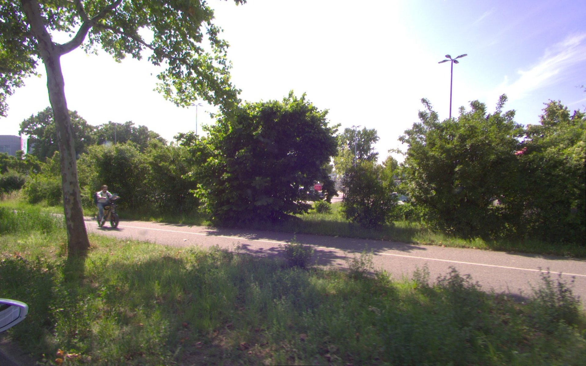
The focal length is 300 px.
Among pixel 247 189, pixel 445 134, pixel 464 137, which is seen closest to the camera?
pixel 464 137

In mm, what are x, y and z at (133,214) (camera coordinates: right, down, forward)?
(-8418, 1326, 15744)

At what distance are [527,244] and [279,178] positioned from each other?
26.5 ft

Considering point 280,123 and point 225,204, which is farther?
point 225,204

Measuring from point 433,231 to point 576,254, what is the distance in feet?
11.0

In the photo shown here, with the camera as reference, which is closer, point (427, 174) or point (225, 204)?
point (427, 174)

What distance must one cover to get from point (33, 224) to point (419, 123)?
13.3m

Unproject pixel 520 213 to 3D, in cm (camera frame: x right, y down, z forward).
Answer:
(641, 69, 844)

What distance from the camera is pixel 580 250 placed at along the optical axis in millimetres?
6801

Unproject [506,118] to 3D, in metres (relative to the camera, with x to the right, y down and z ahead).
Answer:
(6.19, -1.96, 8.71)

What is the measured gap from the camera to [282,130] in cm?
1140

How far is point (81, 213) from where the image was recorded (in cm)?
631

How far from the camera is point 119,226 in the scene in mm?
12301

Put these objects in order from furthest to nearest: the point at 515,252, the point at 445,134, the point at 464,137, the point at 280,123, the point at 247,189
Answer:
the point at 247,189 > the point at 280,123 > the point at 445,134 > the point at 464,137 > the point at 515,252

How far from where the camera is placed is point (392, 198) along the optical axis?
11.0 meters

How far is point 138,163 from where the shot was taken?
54.5ft

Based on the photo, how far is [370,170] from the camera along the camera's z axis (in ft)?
35.9

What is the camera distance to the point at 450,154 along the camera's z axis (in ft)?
27.8

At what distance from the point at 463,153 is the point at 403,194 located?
239cm

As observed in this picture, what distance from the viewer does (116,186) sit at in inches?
684

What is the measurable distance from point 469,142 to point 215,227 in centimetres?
915

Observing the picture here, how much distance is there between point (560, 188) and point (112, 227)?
569 inches
